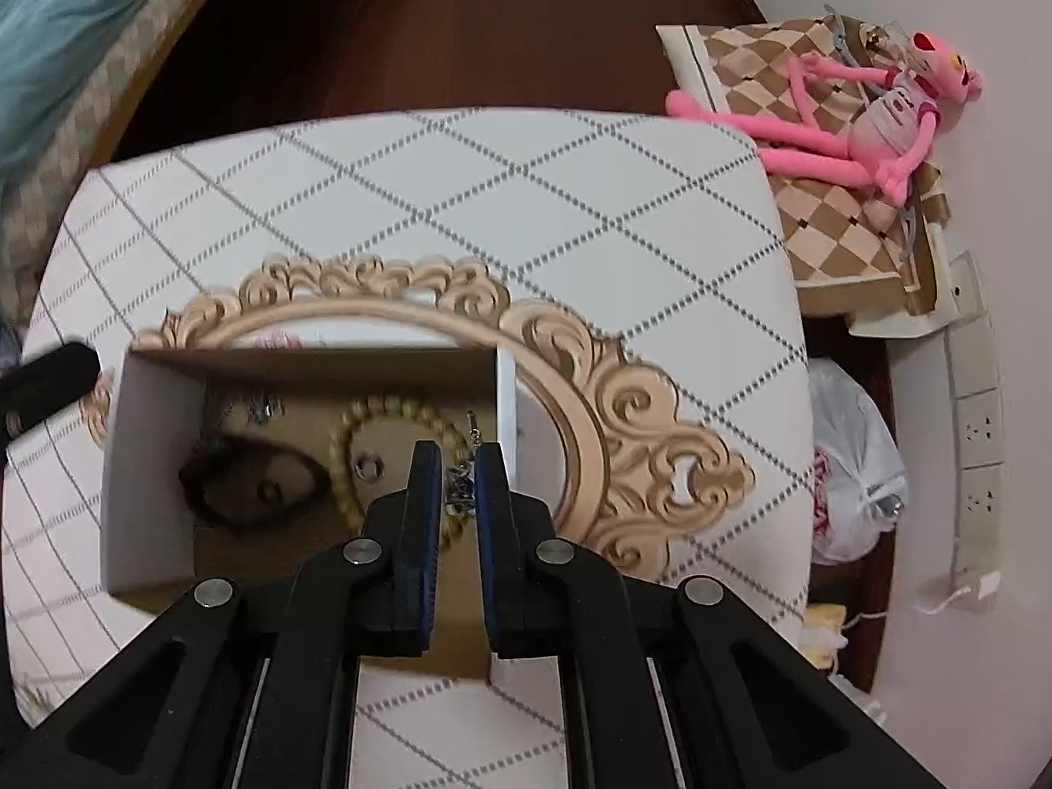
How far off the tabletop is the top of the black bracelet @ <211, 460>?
3.3 cm.
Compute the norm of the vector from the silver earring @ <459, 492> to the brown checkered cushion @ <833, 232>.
55.8 cm.
